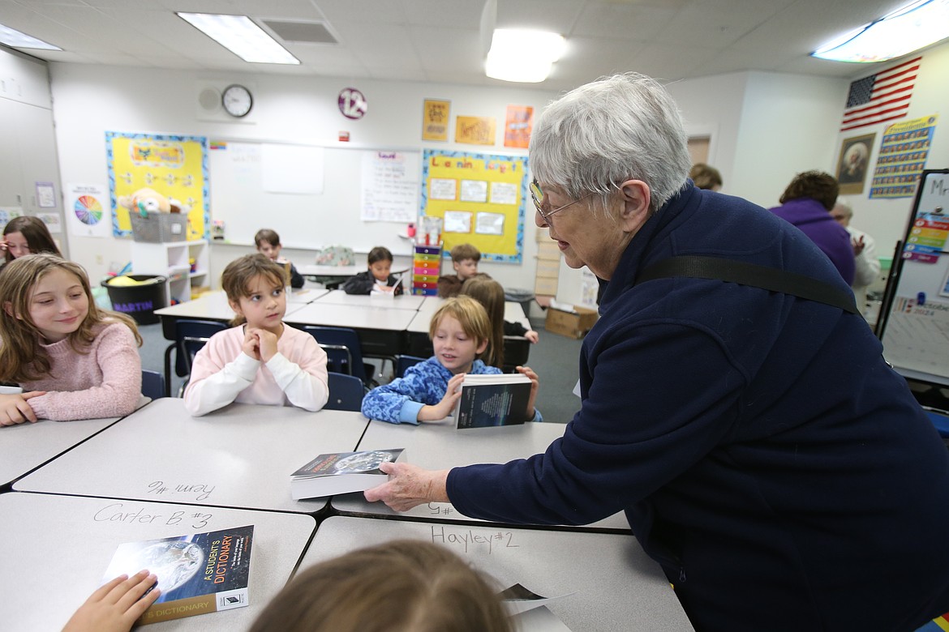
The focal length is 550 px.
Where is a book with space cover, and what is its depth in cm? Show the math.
Location: (190, 570)
Endpoints: (102, 578), (249, 566)
Size in the image = √((249 - 102)² + (578 - 566)²) = 147 px
Actual size ≈ 23.2 cm
Depth = focal length × actual size / size in the image = 550 × 23.2 / 147 = 86.8 cm
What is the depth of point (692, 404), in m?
0.817
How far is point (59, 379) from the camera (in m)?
1.260
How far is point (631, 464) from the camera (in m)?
0.838
